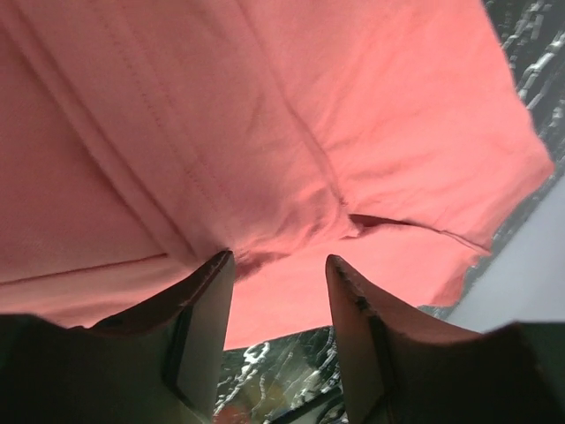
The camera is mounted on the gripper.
Is the pink cloth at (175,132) less than 20 centimeters from where the fingers end? (Y/N)
Answer: Y
